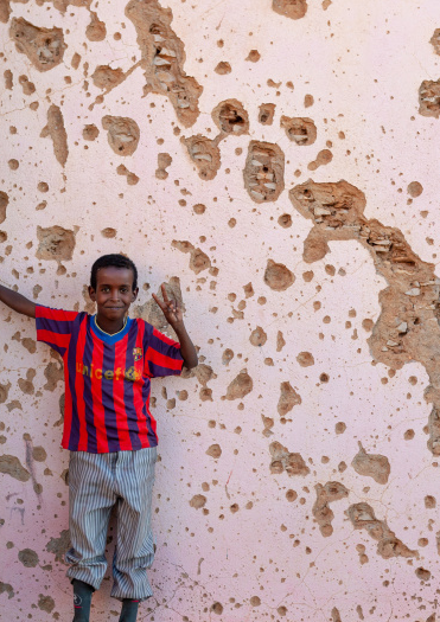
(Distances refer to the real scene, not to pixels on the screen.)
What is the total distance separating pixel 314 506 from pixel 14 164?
5.46ft

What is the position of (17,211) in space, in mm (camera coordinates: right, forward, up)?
(-731, 2379, 358)

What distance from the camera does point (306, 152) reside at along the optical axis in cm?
245

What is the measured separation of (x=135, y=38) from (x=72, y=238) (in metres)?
0.75

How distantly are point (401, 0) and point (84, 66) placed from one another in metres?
1.17

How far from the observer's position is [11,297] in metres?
2.28

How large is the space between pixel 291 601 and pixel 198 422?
29.5 inches

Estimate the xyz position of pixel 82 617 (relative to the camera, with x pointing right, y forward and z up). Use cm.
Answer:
(-47, 223, -105)

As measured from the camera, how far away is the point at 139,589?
2247 mm

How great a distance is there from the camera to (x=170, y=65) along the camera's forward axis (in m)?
2.42

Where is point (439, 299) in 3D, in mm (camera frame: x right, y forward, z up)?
(816, 2502, 43)

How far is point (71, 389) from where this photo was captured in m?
2.27

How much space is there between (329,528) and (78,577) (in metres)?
0.92

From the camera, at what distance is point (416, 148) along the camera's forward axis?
2.48 meters

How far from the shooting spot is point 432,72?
97.8 inches

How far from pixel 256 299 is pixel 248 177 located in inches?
17.6

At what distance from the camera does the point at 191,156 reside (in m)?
2.42

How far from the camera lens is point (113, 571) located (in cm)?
231
